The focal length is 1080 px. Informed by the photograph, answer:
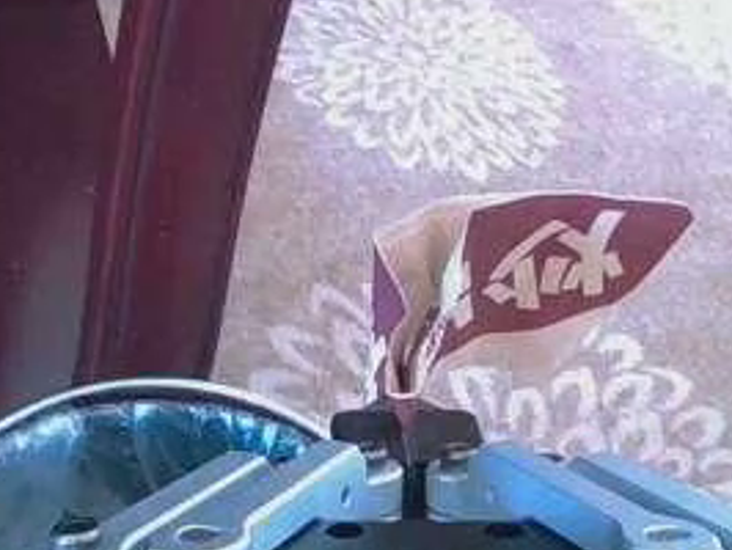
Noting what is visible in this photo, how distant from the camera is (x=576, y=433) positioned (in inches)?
33.14

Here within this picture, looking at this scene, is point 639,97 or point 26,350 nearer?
point 26,350

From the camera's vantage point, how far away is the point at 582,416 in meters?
0.855

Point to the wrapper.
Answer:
[515,268]

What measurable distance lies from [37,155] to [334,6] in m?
0.448

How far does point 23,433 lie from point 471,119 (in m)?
0.707

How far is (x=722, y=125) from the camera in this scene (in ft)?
3.884

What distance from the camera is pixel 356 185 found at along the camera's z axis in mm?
932

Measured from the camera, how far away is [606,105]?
1133mm

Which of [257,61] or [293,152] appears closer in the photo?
[257,61]

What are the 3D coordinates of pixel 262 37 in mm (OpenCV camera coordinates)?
(-45, -105, 467)

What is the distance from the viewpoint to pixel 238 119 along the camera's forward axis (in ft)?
1.619

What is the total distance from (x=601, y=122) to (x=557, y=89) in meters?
0.057

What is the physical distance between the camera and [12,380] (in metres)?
0.628

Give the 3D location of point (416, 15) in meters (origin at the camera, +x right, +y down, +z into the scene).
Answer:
(0.054, -0.276, 1.124)

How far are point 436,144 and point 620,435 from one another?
31.6cm

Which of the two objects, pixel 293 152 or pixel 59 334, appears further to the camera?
pixel 293 152

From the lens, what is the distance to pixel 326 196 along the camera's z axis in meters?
0.909
